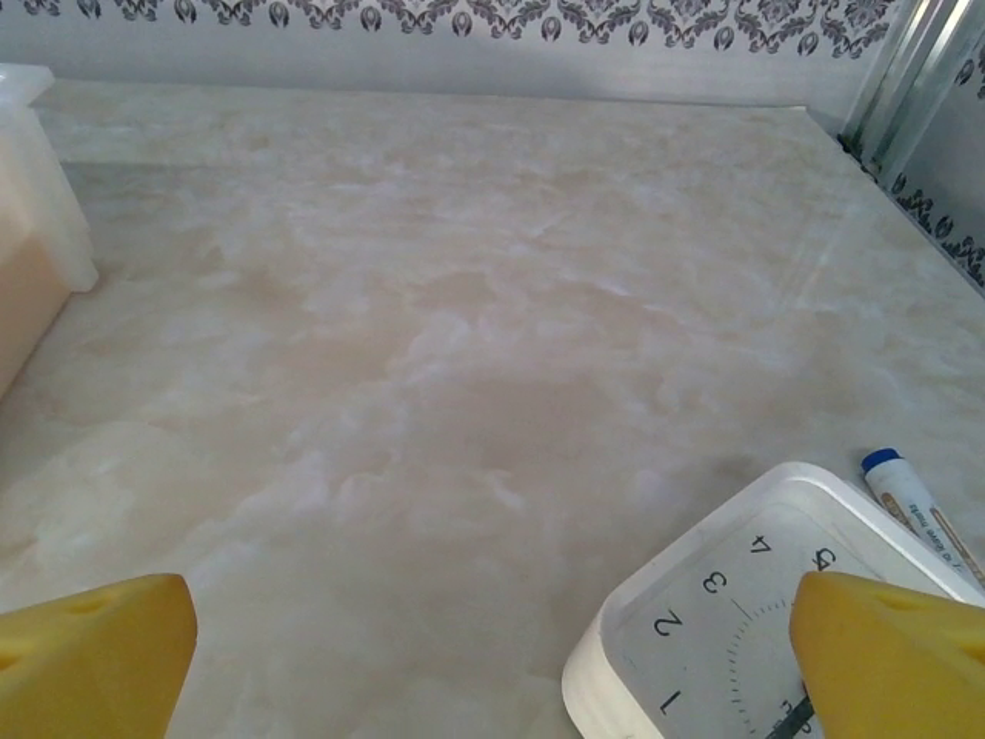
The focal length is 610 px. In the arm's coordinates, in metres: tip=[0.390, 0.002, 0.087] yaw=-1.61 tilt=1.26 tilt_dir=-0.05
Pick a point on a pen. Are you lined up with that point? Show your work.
Pen: at (916, 499)
Going straight down, the gripper lands: below the image
Gap right in the image ≈ 0.138 m
Gap up in the image ≈ 0.066 m
Image right, in the arm's axes = (cos(yaw), sin(yaw)) = (cos(-1.61), sin(-1.61)) = (-0.039, -0.999)
Image up, in the arm's axes = (-sin(yaw), cos(yaw)) = (0.999, -0.039)
Move = gap right * image right + gap up * image up = 0.138 * (-0.039, -0.999) + 0.066 * (0.999, -0.039) = (0.061, -0.140) m
Goal = tip + move = (0.390, 0.002) + (0.061, -0.140) = (0.451, -0.138) m
Length of the move = sqrt(0.061^2 + (-0.140)^2) = 0.153 m
Lined up (within 0.02 m)? 0.153 >= 0.02, so no
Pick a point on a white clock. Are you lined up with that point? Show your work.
White clock: at (724, 618)
Going straight down, the gripper lands: below the image
Gap right in the image ≈ 0.054 m
Gap up in the image ≈ 0.019 m
Image right, in the arm's axes = (cos(yaw), sin(yaw)) = (cos(-1.61), sin(-1.61)) = (-0.039, -0.999)
Image up, in the arm's axes = (-sin(yaw), cos(yaw)) = (0.999, -0.039)
Move = gap right * image right + gap up * image up = 0.054 * (-0.039, -0.999) + 0.019 * (0.999, -0.039) = (0.017, -0.055) m
Goal = tip + move = (0.390, 0.002) + (0.017, -0.055) = (0.407, -0.053) m
Length of the move = sqrt(0.017^2 + (-0.055)^2) = 0.058 m
Lined up (within 0.02 m)? 0.058 >= 0.02, so no
